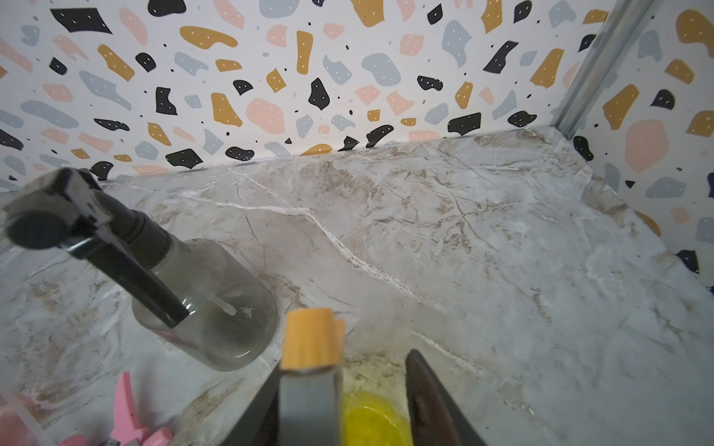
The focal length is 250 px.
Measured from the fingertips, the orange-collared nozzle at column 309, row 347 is 38 mm away.
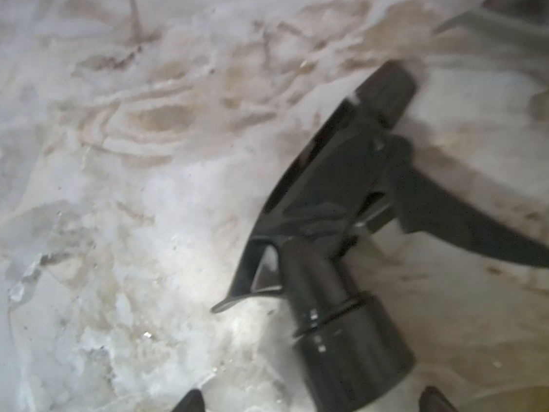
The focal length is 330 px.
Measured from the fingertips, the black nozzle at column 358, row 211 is 54 mm away.
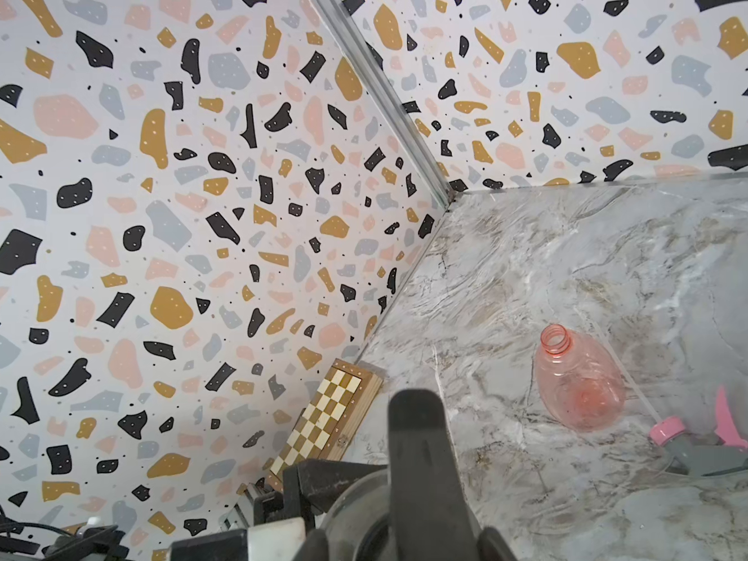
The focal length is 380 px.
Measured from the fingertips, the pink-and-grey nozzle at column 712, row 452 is 384 mm away.
